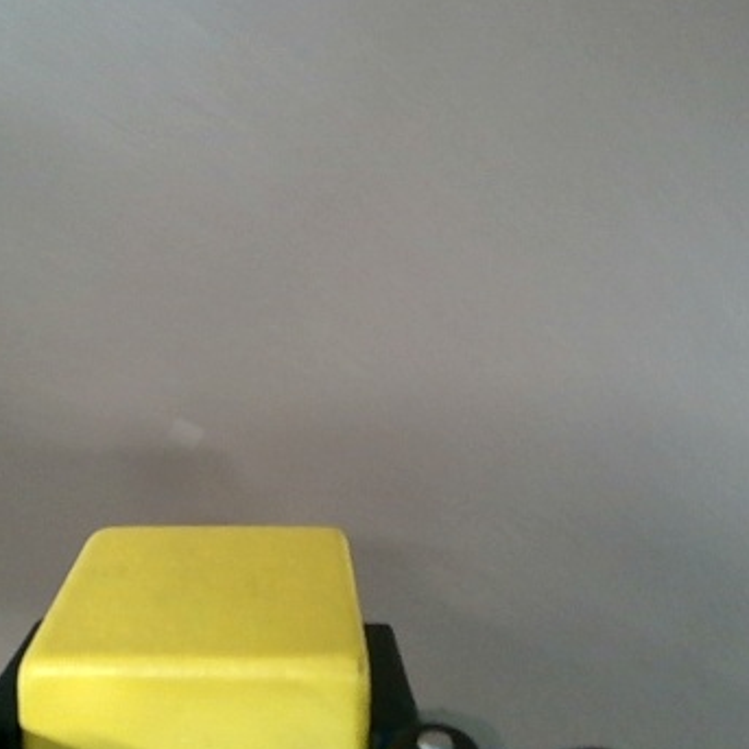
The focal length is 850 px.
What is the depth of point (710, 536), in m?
0.21
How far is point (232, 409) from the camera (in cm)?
21.0
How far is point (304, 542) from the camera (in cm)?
15.8
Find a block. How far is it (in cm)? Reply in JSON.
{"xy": [193, 686], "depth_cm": 11.6}
